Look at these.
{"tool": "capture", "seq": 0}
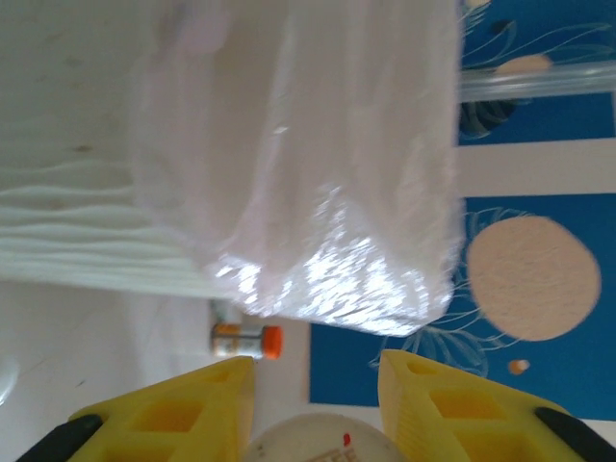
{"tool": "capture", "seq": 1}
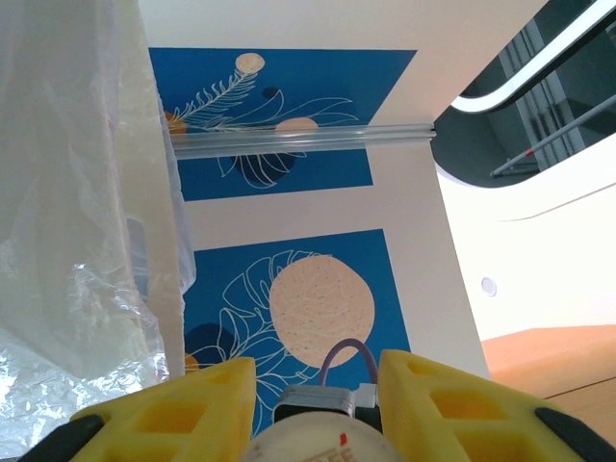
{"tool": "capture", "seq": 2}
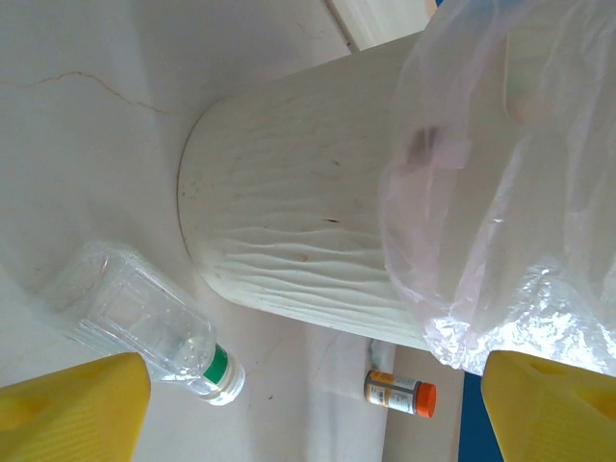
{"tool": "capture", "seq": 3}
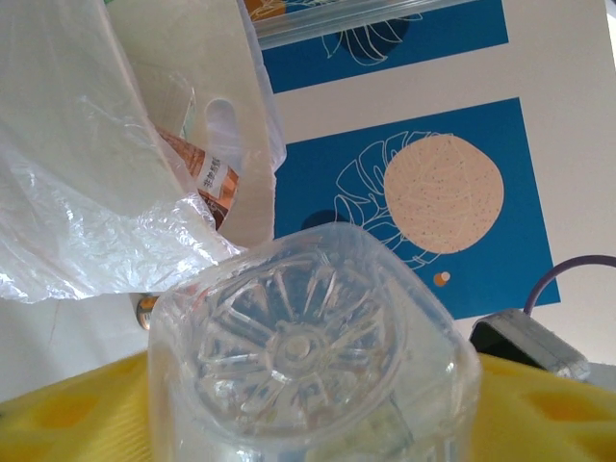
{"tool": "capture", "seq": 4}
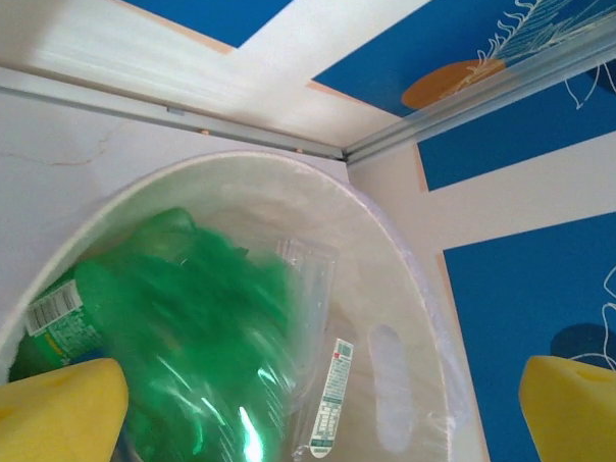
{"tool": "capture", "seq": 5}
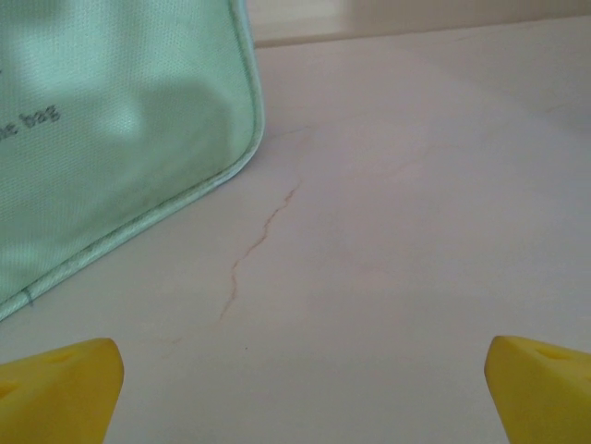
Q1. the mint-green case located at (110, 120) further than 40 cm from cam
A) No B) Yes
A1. A

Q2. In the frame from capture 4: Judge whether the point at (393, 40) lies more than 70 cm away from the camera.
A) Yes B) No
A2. B

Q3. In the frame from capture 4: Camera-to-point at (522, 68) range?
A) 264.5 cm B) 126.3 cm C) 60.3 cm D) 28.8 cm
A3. C

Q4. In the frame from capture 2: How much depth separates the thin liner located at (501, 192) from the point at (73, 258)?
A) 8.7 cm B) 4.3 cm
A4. A

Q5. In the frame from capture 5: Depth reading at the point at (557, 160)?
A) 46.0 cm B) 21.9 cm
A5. B

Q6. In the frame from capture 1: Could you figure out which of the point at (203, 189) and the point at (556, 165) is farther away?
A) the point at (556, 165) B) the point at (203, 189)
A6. A

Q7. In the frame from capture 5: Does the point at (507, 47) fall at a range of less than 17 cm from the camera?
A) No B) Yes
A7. A

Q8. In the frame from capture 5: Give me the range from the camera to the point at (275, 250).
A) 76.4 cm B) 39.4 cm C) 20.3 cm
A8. C

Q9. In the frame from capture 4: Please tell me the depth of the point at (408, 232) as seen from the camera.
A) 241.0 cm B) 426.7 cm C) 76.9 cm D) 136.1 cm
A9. C

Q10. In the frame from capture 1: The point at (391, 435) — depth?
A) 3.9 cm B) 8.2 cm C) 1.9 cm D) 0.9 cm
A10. B

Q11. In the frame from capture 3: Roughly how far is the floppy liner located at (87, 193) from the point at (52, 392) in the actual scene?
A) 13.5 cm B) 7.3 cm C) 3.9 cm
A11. B

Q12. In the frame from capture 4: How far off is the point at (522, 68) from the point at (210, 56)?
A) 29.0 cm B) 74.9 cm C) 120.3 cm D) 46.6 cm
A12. D

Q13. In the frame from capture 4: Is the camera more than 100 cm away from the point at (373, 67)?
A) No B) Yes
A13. A

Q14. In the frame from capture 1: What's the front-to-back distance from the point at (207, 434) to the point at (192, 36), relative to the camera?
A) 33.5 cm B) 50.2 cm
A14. B

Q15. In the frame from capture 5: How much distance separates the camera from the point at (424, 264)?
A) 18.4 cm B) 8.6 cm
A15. A

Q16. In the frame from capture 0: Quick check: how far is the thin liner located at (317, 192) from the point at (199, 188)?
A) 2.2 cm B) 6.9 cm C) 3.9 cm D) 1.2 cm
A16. C

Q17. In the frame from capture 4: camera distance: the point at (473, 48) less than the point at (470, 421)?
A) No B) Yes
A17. B

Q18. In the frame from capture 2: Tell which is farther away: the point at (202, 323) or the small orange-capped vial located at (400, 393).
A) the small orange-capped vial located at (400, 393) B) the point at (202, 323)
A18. A

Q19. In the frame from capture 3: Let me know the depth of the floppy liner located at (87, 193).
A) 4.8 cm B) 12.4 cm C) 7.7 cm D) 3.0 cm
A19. B

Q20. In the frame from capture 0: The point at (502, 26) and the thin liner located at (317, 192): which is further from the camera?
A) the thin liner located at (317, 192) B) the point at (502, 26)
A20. B

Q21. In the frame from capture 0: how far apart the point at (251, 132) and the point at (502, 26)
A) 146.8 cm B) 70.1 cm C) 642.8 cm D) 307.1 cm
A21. B

